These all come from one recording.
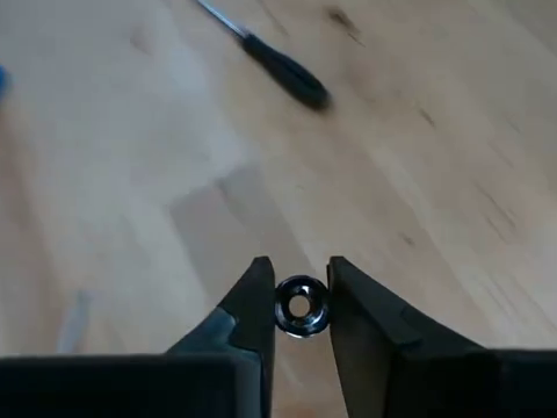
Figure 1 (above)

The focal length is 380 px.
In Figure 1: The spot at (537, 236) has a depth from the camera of 14 cm.
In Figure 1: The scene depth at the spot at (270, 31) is 18 cm.
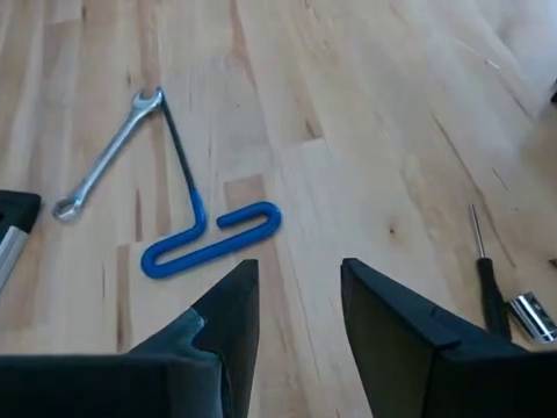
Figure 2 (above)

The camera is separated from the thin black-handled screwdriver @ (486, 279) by 24 cm.
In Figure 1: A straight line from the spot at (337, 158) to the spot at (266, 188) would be 3 cm long.
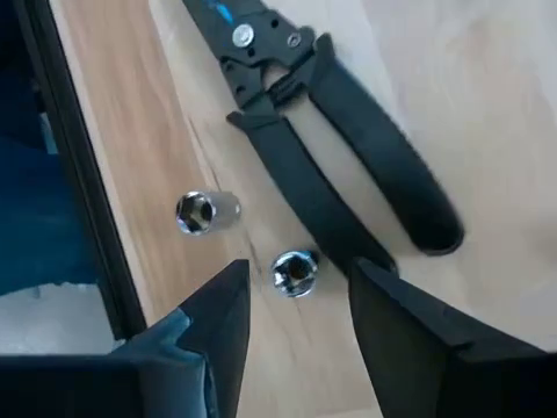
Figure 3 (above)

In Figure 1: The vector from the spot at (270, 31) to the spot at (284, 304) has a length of 14 cm.
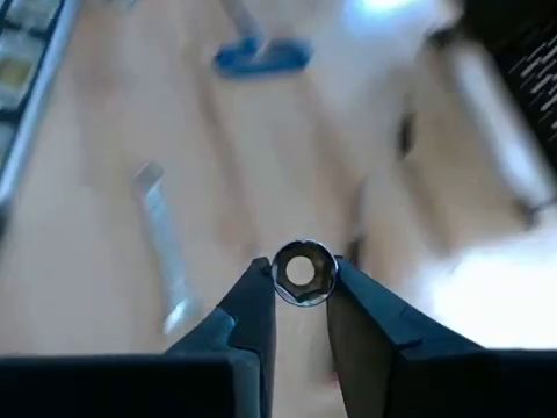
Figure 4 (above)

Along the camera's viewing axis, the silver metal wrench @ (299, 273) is 10 cm out.
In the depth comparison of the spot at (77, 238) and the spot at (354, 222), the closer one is the spot at (77, 238).
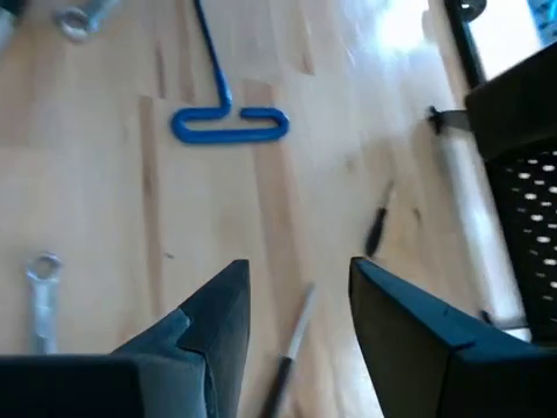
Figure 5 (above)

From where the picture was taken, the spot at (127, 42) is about 26 cm away.
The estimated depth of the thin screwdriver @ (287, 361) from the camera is 26 cm.
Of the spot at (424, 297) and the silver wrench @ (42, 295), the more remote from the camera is the silver wrench @ (42, 295).
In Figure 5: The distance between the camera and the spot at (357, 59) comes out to 42 cm.
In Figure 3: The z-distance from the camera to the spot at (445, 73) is 14 cm.
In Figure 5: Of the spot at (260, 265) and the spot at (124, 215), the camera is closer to the spot at (124, 215).
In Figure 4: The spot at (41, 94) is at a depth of 22 cm.
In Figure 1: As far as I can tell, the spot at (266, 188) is 16 cm from the camera.
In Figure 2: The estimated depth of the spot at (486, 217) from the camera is 26 cm.
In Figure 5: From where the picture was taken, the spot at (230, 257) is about 26 cm away.
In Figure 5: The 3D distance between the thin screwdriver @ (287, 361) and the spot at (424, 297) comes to 20 cm.
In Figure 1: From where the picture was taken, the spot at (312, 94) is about 17 cm away.
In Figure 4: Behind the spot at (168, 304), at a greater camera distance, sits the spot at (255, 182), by 7 cm.
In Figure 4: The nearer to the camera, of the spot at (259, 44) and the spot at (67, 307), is the spot at (67, 307).
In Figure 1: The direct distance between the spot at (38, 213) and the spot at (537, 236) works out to 21 cm.
